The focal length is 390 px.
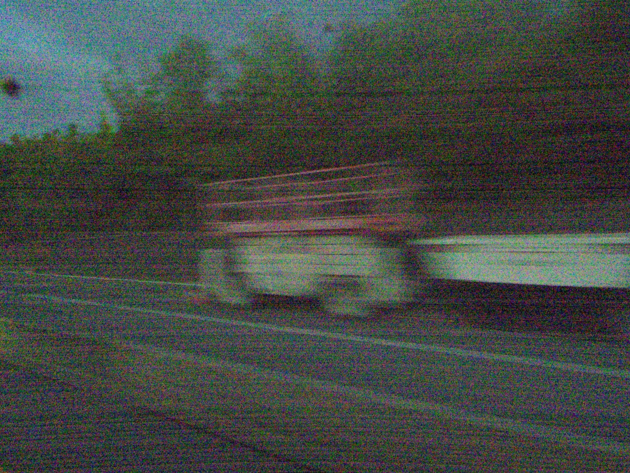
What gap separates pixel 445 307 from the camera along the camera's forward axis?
28.3 ft

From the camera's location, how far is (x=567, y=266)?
242 inches

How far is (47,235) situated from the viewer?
22.5 m

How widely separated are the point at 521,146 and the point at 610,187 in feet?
7.81

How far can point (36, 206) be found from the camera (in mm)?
23134

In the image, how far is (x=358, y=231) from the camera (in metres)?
7.89

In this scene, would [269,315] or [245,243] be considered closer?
[269,315]

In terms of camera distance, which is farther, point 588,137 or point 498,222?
point 588,137

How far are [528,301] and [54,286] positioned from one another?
15.1 meters

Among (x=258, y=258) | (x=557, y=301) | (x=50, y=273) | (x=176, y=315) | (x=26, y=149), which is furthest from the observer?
(x=26, y=149)

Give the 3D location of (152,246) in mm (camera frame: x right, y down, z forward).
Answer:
(-6357, 395, 14944)

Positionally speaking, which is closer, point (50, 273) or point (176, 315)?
point (176, 315)

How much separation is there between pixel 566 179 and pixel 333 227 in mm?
7838

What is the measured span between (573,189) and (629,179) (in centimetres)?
142

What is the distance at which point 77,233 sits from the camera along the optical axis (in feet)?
64.1

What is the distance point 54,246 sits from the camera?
1891cm

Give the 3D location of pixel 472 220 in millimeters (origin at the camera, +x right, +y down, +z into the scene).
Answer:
(3651, -354, 9115)

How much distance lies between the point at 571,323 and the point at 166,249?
12813 millimetres

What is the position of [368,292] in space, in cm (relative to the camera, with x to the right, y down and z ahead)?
(104, 106, 759)

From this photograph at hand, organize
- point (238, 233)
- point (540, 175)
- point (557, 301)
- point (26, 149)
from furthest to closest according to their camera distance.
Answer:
1. point (26, 149)
2. point (540, 175)
3. point (238, 233)
4. point (557, 301)

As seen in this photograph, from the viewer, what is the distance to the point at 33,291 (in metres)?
12.3

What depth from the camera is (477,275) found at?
6.94 metres

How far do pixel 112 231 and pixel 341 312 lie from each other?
14.2 metres
